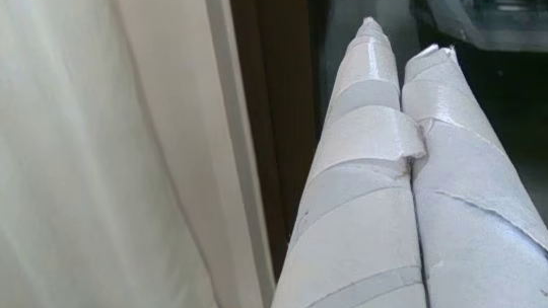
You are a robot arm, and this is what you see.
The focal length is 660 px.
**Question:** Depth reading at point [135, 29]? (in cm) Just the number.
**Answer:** 81

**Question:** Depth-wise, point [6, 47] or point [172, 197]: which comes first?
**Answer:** point [6, 47]

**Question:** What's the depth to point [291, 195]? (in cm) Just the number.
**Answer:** 112

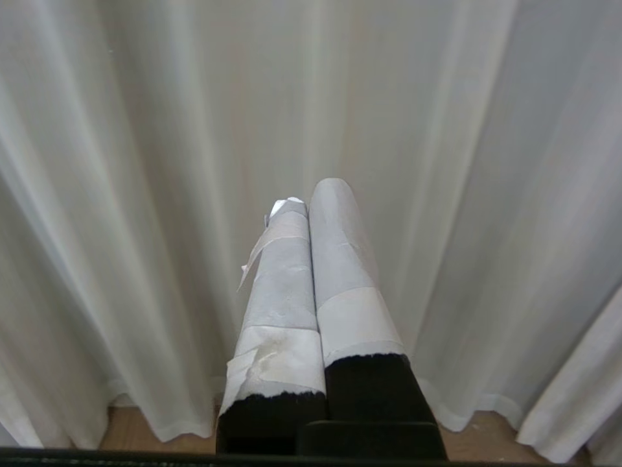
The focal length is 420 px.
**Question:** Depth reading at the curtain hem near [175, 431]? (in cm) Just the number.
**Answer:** 112

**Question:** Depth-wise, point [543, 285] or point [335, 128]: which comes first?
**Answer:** point [335, 128]

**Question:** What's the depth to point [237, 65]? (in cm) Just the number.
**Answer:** 56

